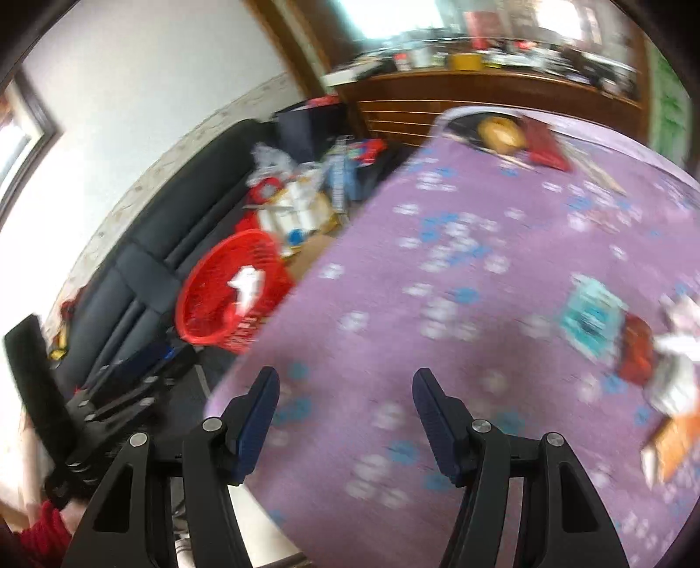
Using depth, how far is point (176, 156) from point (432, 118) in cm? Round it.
120cm

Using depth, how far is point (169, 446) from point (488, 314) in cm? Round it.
26cm

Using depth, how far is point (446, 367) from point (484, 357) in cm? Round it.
4cm

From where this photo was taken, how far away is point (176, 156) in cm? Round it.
102cm

